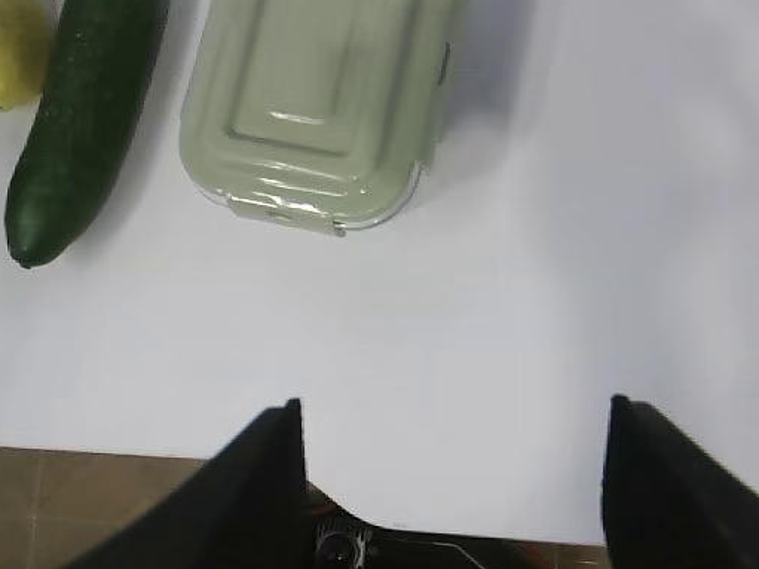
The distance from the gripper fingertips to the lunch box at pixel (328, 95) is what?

20.2cm

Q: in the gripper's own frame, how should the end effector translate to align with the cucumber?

16.0cm left, 1.3cm up

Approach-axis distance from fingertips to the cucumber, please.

24.1cm

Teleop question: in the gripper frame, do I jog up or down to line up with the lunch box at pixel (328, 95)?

up

